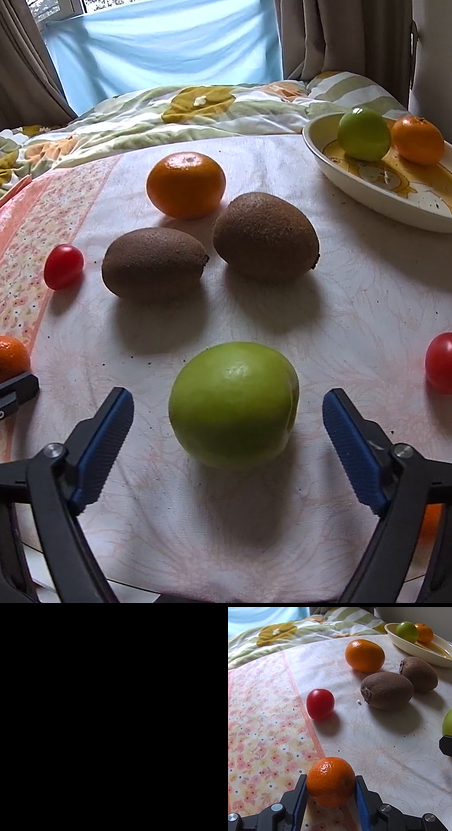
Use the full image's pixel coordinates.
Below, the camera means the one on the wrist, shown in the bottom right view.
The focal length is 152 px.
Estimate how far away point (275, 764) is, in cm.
13.6
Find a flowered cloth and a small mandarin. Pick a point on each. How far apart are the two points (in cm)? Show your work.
Flowered cloth: at (253, 743), depth ≈ 15.0 cm
Small mandarin: at (330, 781), depth ≈ 9.5 cm
Gap in the image plane ≈ 8.7 cm
Depth gap = 15.0 - 9.5 = 5.5 cm
Straight-line distance = √(gap in the image plane² + depth gap²) = √(8.7² + 5.5²) = 10.3 cm
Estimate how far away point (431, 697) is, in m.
0.177
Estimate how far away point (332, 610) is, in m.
0.855
